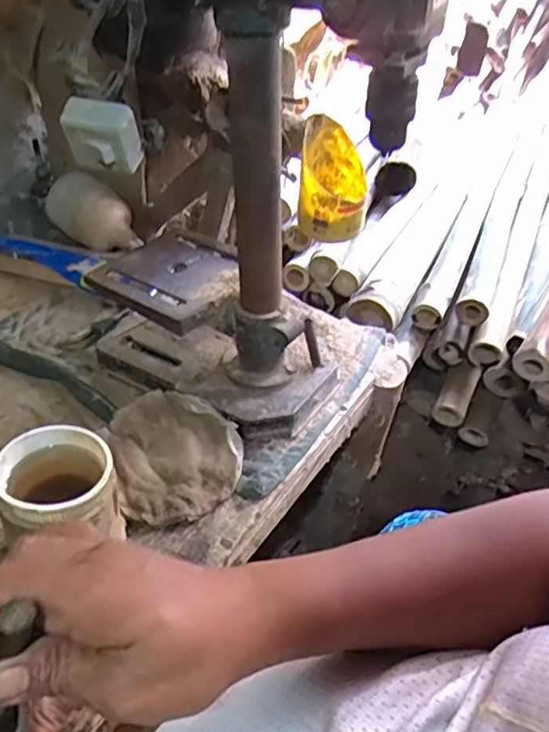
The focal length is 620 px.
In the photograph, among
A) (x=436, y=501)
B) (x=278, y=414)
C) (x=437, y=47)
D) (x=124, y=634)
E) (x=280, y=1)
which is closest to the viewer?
(x=124, y=634)

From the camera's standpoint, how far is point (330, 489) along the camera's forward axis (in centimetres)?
95.1

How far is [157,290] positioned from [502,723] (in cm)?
55.8

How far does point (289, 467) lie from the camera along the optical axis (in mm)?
665

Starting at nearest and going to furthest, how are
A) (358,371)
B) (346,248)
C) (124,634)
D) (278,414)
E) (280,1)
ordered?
(124,634), (280,1), (278,414), (358,371), (346,248)

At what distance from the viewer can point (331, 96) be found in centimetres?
148.8

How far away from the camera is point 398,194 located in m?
1.192

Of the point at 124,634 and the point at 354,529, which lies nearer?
the point at 124,634

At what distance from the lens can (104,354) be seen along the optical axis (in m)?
0.764

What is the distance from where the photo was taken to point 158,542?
595 mm

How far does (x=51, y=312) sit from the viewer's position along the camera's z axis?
0.893 m

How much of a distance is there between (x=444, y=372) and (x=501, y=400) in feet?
0.324

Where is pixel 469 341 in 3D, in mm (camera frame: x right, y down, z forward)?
(294, -37, 930)

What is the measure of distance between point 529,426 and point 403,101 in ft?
2.337

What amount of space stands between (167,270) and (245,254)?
0.141m

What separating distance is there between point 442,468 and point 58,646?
95.8cm

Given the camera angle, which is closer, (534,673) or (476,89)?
(534,673)

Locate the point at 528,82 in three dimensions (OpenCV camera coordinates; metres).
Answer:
(0.848, -0.945, 2.064)

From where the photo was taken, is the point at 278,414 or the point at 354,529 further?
the point at 354,529

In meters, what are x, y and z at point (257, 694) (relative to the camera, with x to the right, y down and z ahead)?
(-0.009, 0.182, 0.341)

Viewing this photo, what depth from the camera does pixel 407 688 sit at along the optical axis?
12.12 inches

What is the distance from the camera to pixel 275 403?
2.273ft

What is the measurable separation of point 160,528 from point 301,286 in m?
0.493
